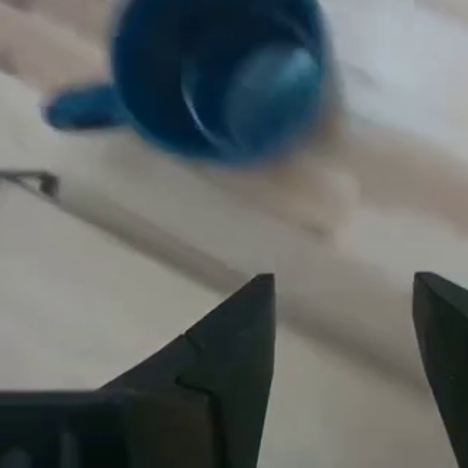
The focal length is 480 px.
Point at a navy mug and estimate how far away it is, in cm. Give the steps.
Position in the image: (217, 47)
Opposite edges: (114, 28), (326, 75)
Apparent size = √((326 - 114)² + (75 - 28)²) = 217 px
True size ≈ 12.2 cm
Distance from the camera = focal length × true size / apparent size = 480 × 12.2 / 217 = 27.0 cm
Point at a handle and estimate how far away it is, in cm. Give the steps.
Position in the image: (85, 108)
Opposite edges: (81, 86), (87, 128)
Apparent size = √((87 - 81)² + (128 - 86)²) = 42 px
True size ≈ 2.2 cm
Distance from the camera = focal length × true size / apparent size = 480 × 2.2 / 42 = 25.1 cm
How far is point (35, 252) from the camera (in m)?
0.285
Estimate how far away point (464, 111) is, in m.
0.282
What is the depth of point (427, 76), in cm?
28.5
